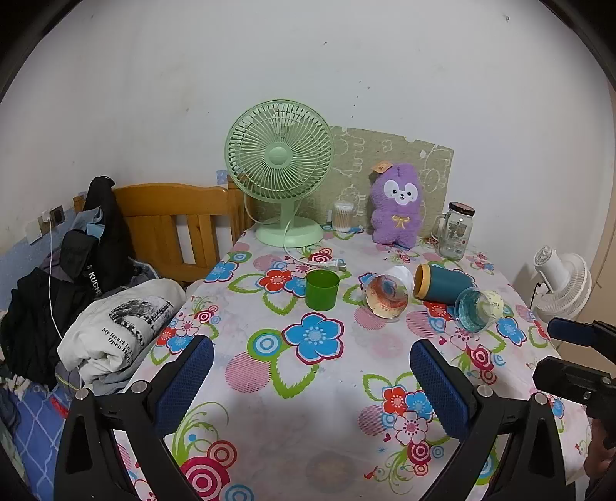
Would the cotton swab jar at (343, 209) take up less of the picture if it were relocated to the green fan's position? No
Someone mistakenly called the bigger of these two the smaller one. Which did they call smaller, the purple plush or the green cup? The purple plush
Seen by the camera, which item is not farther right, the purple plush or the green fan? The green fan
Moving straight from the camera at a steady speed, which of the green cup or the cotton swab jar would be reached later? The cotton swab jar
Should I tell someone to clear more table space for the green cup than for the purple plush? No
If this photo were flipped top to bottom, would the green fan appear to the left or right of the purple plush? Left
